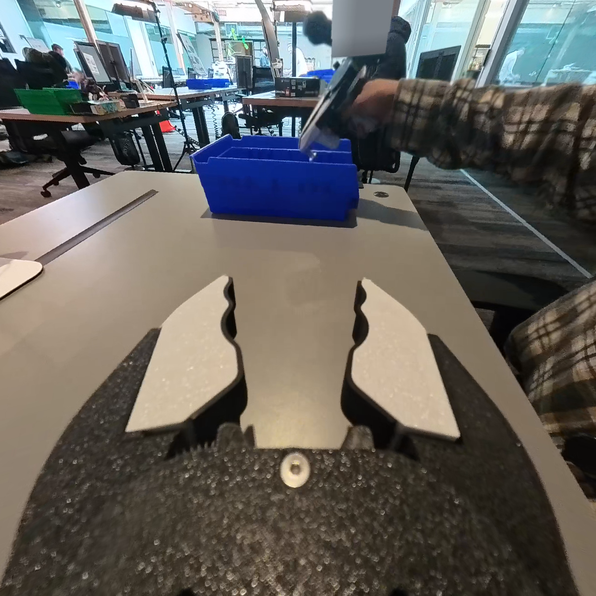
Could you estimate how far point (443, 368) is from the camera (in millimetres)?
77

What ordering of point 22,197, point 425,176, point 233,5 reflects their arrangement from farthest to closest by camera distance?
point 233,5 > point 425,176 > point 22,197

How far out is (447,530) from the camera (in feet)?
0.139

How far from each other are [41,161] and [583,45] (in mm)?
6180

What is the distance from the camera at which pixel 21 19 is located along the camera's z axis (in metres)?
4.536

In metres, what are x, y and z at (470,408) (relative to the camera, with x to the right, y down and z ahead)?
(0.046, 0.029, 0.066)

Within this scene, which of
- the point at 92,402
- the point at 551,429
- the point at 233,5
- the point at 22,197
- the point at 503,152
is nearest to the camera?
the point at 92,402

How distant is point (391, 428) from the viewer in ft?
0.208

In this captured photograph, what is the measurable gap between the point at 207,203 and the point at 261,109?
152.9 cm

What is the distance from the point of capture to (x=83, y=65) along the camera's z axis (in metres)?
2.396

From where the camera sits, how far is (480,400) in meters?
0.068

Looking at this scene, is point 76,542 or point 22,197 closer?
point 76,542

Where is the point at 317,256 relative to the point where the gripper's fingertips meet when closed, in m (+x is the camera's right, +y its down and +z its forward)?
(0.030, -0.055, 0.242)

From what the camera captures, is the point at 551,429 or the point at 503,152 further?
the point at 503,152

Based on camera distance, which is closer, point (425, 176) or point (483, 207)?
point (483, 207)

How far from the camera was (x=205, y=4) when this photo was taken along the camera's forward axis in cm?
472.8

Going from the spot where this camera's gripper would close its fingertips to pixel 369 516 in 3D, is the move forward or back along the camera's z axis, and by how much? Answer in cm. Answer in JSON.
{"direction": "back", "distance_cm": 10.0}

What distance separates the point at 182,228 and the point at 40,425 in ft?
1.101

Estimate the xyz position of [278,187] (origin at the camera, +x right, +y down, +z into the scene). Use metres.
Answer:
(-0.034, -0.195, 0.440)

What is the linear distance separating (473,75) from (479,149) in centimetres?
486.4

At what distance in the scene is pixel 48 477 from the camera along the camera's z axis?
51 millimetres

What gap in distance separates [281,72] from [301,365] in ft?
7.823

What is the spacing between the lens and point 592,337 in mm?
239

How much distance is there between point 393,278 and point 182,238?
341 mm

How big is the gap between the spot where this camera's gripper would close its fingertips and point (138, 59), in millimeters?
7246

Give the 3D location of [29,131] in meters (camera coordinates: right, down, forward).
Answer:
(-1.993, -1.238, 1.860)

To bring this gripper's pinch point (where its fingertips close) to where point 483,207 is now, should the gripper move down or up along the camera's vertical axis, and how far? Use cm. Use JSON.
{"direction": "up", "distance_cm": 87.9}
